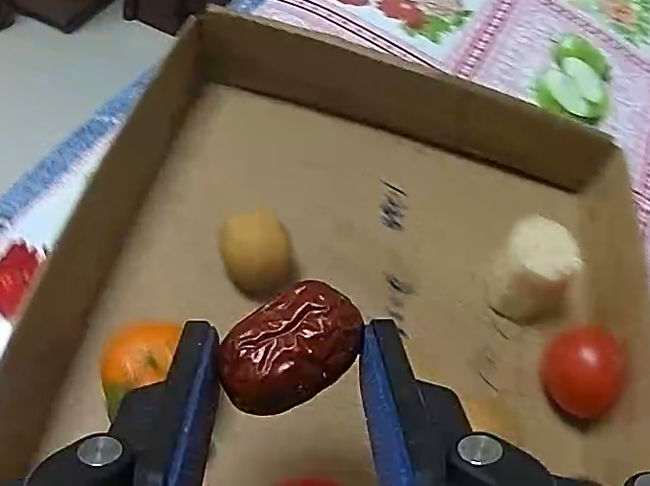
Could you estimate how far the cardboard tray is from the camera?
10.1 inches.

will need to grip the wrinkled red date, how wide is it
0.8 inches.

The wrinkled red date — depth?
4.5 inches.

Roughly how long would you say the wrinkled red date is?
1.2 inches.

